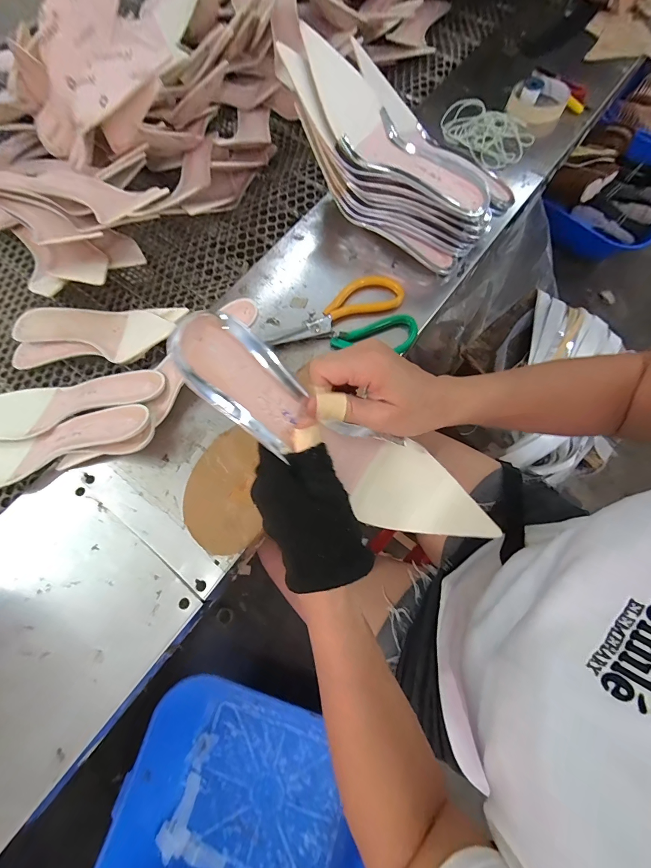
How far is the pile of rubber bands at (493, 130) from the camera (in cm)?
52.2
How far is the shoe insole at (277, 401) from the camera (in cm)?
24.9
